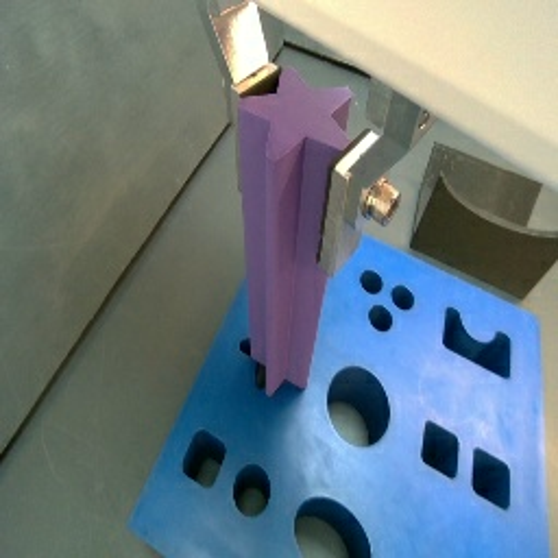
Give the depth of the surface at [371, 410] relative to the camera. In millimetres, please. Tell me briefly.
262 millimeters from the camera.
Give the depth of the surface at [177, 384] relative to the camera. In millimetres, please. Tell me briefly.
286 millimeters from the camera.
Give the depth of the surface at [277, 118] relative to the camera. In millimetres, please. Tell me briefly.
127 millimeters from the camera.
Give the depth of the surface at [77, 452] relative to the camera. In millimetres, please. Tell me briefly.
257 millimeters from the camera.
Give the depth of the surface at [260, 317] relative to the camera. In millimetres, please. Tell me briefly.
194 millimeters from the camera.
Give the depth of the surface at [40, 386] relative to the camera. In millimetres, please. Tell me briefly.
269 millimeters from the camera.
Please estimate how far the surface at [277, 118] lies from the surface at [77, 452]. In millimetres, please. Tell me briefly.
Around 245 millimeters, point to point.
